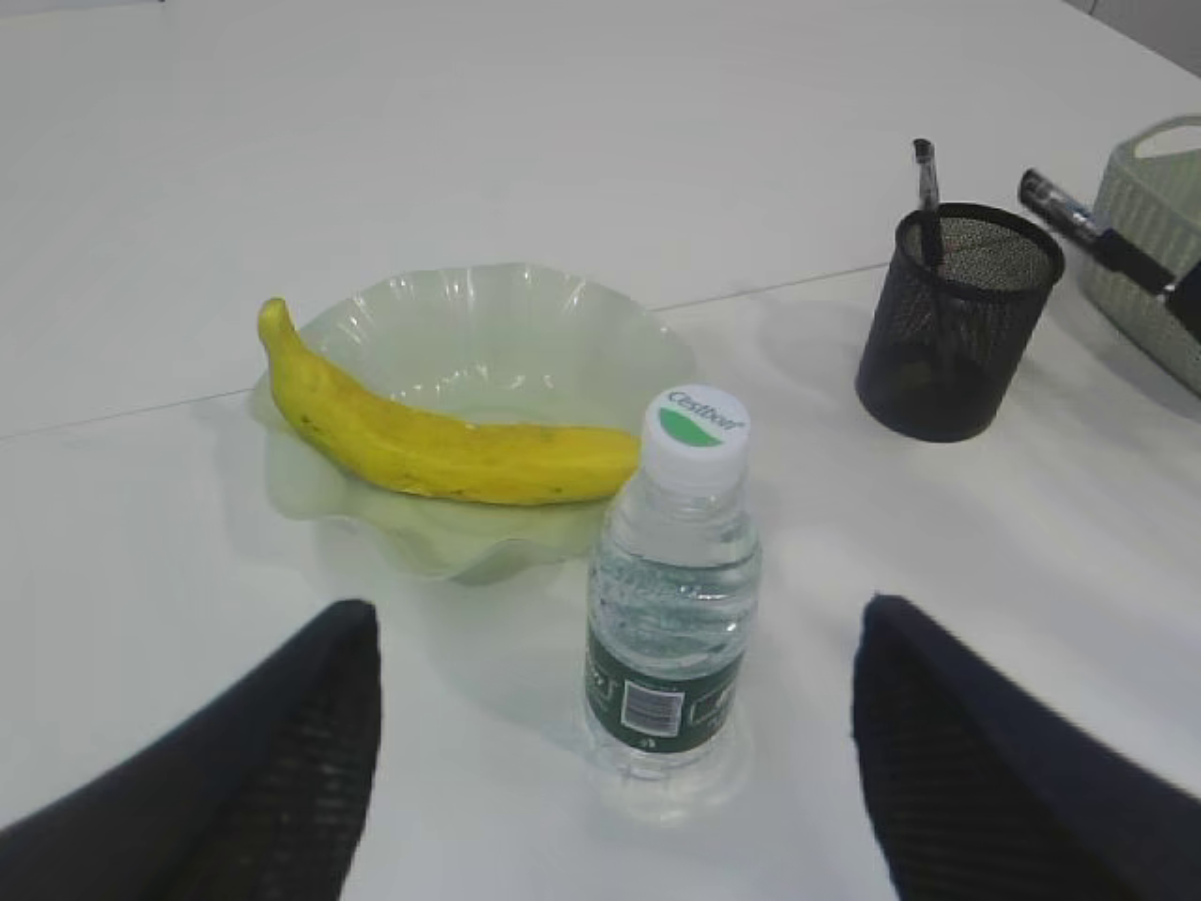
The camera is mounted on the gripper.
The bottle at <672, 573>: how wide, in centimeters?
The real-world width of the bottle at <672, 573> is close to 5.7cm.
